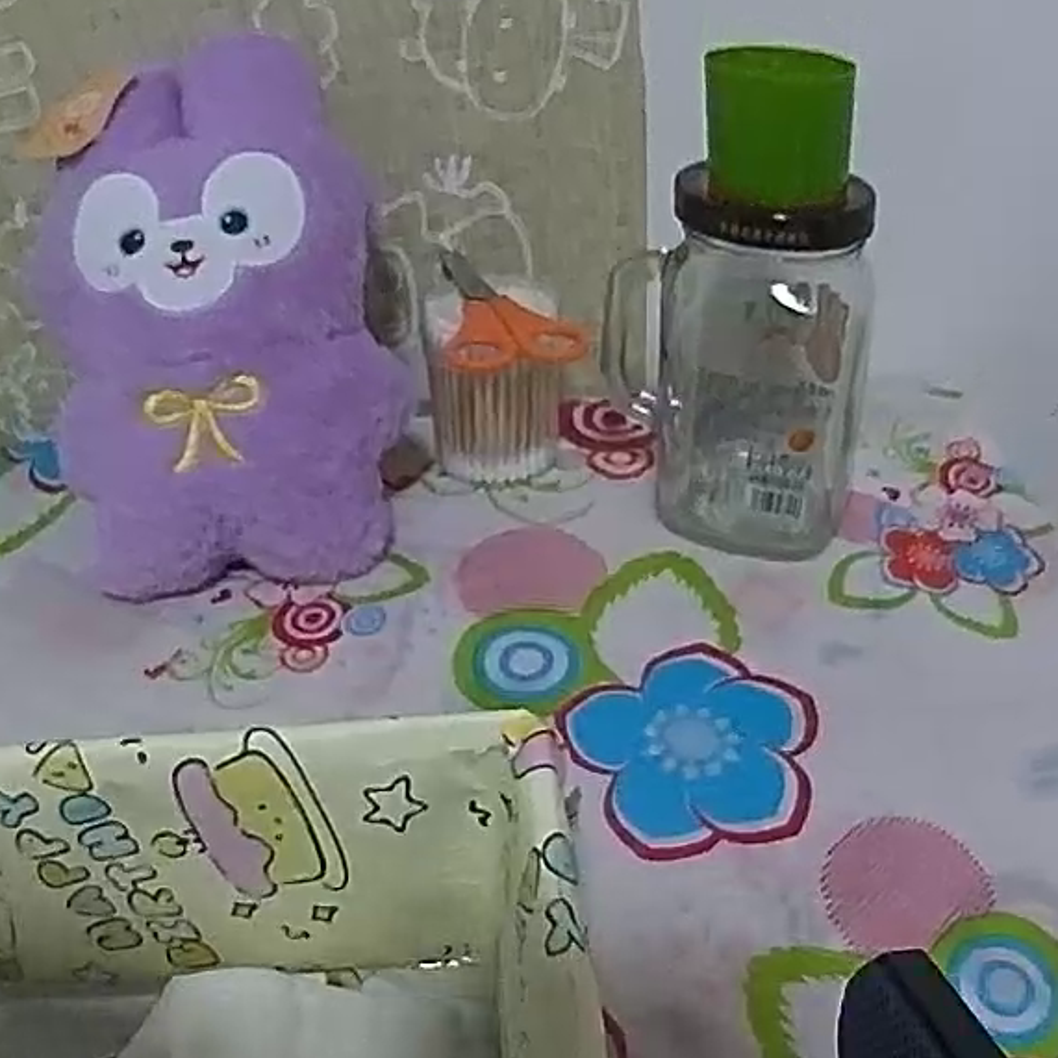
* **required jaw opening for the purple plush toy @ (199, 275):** 12 cm
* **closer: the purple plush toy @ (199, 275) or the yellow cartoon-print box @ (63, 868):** the yellow cartoon-print box
